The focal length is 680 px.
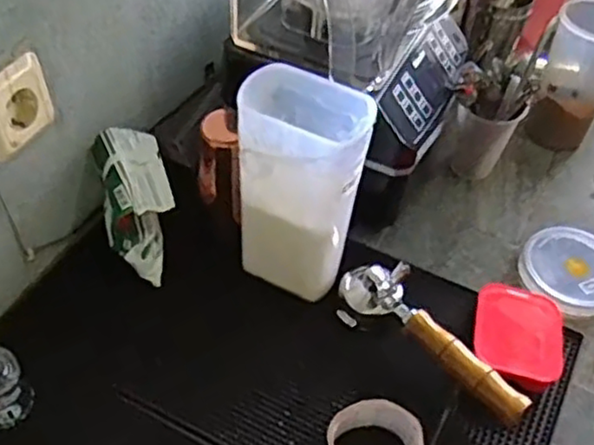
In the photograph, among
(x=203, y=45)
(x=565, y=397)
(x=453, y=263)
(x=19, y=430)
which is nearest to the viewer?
(x=19, y=430)

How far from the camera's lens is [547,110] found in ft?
2.986

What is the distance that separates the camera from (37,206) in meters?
0.694

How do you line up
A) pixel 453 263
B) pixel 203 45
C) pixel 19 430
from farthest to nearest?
pixel 203 45
pixel 453 263
pixel 19 430

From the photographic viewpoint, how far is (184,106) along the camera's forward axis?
0.867 meters

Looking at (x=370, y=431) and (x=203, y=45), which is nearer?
(x=370, y=431)

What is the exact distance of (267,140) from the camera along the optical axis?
1.979 ft

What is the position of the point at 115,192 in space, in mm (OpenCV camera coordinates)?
(-181, -30, 681)

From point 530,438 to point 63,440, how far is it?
1.454 feet

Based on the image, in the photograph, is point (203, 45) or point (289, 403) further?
point (203, 45)

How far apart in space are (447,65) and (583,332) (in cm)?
34.0

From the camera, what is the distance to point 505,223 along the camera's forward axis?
33.29 inches

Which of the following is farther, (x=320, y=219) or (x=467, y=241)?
(x=467, y=241)

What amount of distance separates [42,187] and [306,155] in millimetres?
282

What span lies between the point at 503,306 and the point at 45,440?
48.1cm

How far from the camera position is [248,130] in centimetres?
60.8

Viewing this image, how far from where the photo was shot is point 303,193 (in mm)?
634

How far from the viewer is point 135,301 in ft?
2.402

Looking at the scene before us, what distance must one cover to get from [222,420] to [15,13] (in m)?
0.414

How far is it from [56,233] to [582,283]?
1.950 feet

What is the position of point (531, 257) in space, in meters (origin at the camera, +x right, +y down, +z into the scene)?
(0.278, 0.042, 0.808)

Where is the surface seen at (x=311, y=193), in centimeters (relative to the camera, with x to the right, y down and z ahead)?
(1.4, -2.7, 63.1)

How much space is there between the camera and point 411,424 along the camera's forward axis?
0.614 meters
